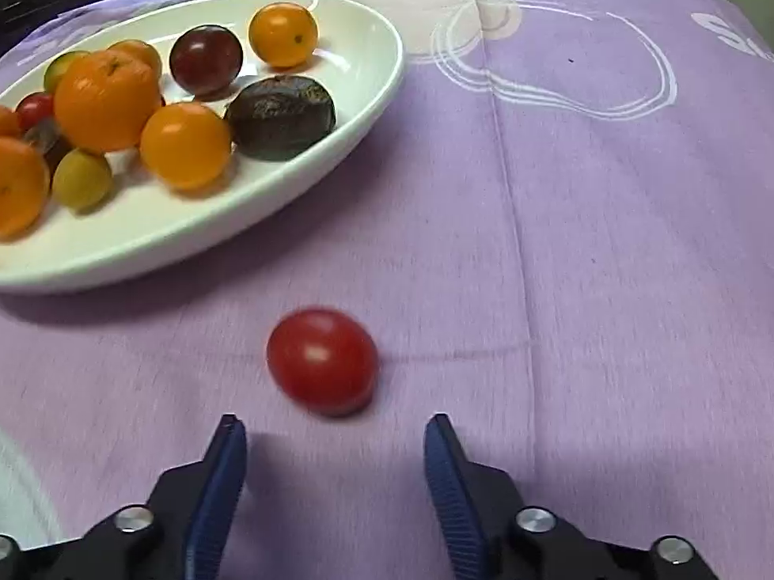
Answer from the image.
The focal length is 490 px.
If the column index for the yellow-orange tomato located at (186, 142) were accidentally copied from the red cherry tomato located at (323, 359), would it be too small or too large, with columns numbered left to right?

Too large

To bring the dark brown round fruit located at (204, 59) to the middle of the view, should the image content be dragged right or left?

Right

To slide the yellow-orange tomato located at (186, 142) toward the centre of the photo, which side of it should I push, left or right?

Left

